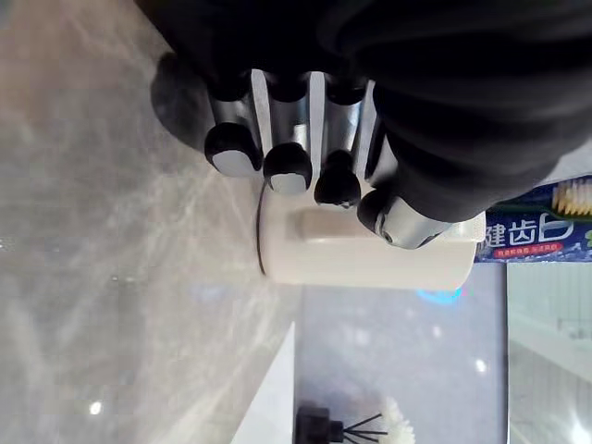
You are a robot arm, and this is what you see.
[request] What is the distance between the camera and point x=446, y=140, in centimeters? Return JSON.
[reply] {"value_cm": 5.2}
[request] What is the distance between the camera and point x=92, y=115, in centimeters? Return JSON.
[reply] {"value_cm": 4.8}
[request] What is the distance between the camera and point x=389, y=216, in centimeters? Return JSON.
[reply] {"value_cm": 8.8}
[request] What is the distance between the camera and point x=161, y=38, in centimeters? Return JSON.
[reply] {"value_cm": 6.7}
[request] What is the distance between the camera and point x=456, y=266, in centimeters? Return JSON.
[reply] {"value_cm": 14.2}
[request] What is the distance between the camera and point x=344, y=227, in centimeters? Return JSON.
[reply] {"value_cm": 14.6}
